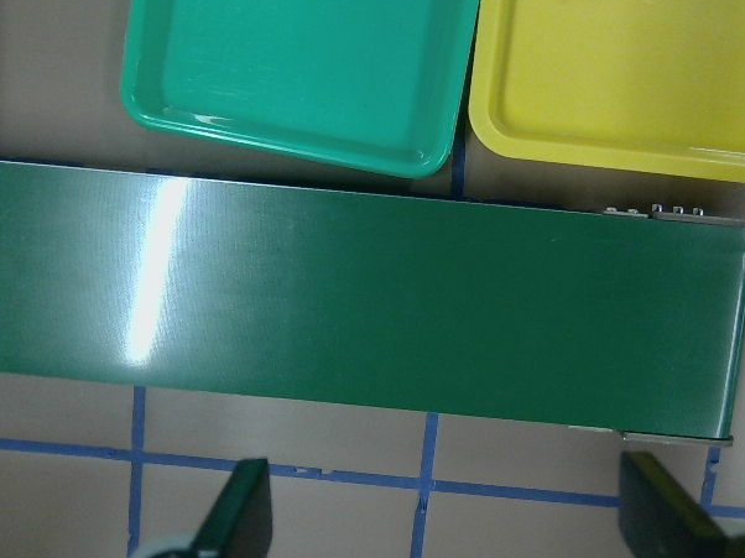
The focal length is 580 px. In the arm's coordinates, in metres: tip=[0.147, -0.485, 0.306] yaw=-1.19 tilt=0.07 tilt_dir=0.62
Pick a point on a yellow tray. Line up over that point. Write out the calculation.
Yellow tray: at (650, 68)
Where the gripper would land: (422, 328)
Gap right in the image ≈ 0.179 m
Gap up in the image ≈ 0.189 m
Image right, in the arm's axes = (cos(yaw), sin(yaw)) = (cos(-1.19), sin(-1.19)) = (0.372, -0.928)
Image up, in the arm's axes = (-sin(yaw), cos(yaw)) = (0.928, 0.372)
Move = gap right × image right + gap up × image up = 0.179 × (0.372, -0.928) + 0.189 × (0.928, 0.372) = (0.242, -0.096) m
New position = tip + move = (0.147, -0.485) + (0.242, -0.096) = (0.389, -0.581) m
Length of the move = √(0.242² + (-0.096)²) = 0.260 m
Lined up before moving (within 0.02 m)? 0.260 ≥ 0.02, so no
